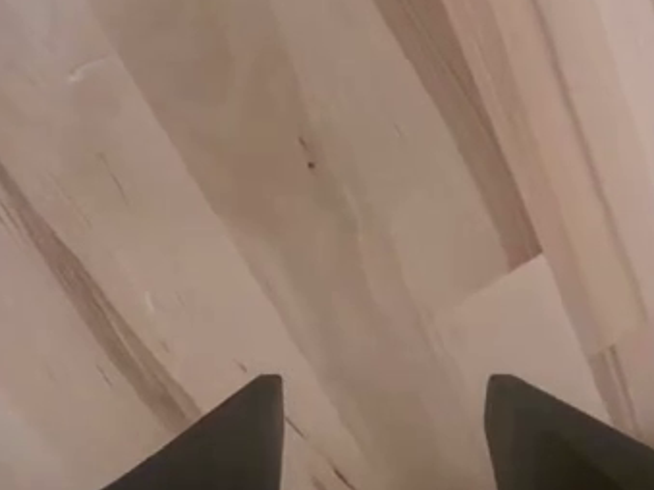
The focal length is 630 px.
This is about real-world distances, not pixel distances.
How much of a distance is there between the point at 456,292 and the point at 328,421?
6.6 cm

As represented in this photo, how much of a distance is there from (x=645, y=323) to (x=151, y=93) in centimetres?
19.6

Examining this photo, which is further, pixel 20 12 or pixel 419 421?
pixel 419 421

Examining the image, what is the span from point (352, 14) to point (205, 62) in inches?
1.81

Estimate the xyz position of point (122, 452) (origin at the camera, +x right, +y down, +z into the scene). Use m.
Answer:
(-0.071, 0.073, 0.215)

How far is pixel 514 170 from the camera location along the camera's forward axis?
213mm

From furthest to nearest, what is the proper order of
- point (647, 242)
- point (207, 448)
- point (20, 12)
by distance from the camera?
point (647, 242), point (20, 12), point (207, 448)

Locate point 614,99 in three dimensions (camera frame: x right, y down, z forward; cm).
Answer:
(9.7, -4.9, 21.2)

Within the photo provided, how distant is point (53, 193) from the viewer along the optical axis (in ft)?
0.623

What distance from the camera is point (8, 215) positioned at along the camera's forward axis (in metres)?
0.189

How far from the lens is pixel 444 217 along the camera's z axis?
0.213 metres

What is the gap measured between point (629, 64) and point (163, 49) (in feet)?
0.493

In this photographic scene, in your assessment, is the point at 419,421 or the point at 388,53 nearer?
the point at 388,53

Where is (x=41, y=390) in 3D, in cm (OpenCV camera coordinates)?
(-9.4, 4.8, 20.5)

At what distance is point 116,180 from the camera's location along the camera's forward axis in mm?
192

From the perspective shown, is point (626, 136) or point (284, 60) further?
point (626, 136)

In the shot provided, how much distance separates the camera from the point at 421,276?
217 millimetres

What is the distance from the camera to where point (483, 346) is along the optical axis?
0.228m

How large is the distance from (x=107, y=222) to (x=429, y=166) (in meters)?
0.104

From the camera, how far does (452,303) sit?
0.726 ft

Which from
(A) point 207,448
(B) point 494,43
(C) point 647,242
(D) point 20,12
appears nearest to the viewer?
(A) point 207,448

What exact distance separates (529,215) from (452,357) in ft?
0.190

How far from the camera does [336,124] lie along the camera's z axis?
199mm
